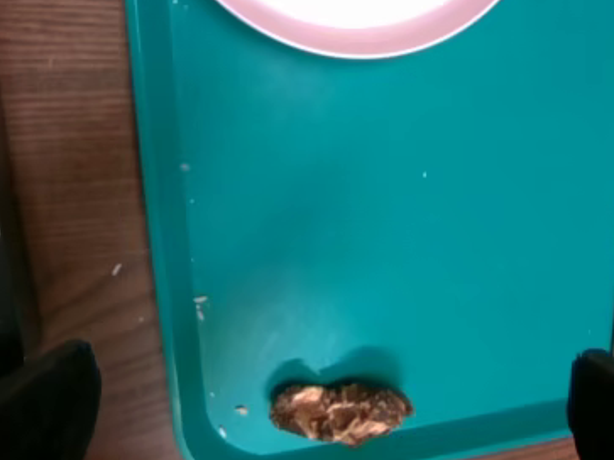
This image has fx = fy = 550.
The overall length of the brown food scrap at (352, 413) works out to 7.1 cm.
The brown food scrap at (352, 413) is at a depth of 27.4 cm.
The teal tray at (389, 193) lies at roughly 28.1 cm from the camera.
